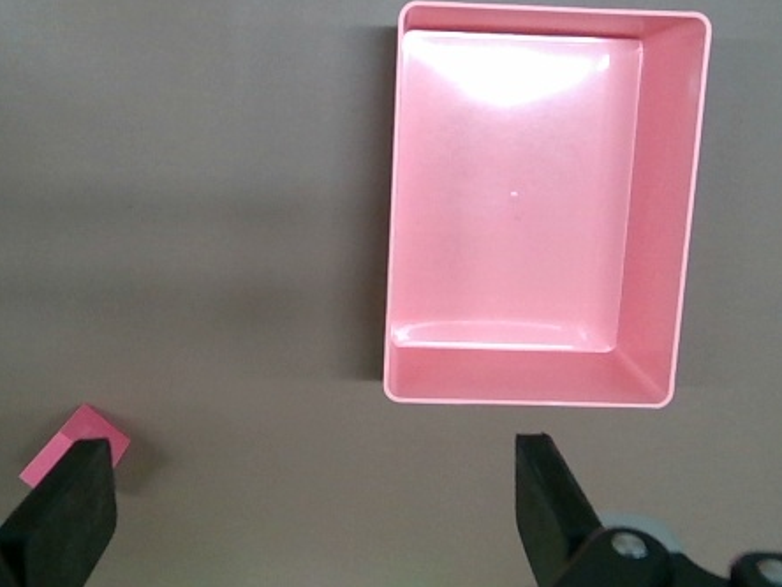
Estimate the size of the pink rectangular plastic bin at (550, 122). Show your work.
True span ≈ 32.7 cm
Opposite edges: (538, 403), (555, 10)
Span in pixels = √((555 − 538)² + (403 − 10)²) = 393 px
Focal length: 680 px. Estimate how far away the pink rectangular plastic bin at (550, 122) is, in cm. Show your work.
Distance from the camera = focal length × true span / span in pixels = 680 × 32.7 / 393 = 56.6 cm
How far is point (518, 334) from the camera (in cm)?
65.6
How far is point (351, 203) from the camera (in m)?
0.64
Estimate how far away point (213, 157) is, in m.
0.63
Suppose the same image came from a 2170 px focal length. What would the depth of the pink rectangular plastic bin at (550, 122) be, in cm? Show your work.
Distance from the camera = focal length × true span / span in pixels = 2170 × 32.7 / 393 = 180.6 cm
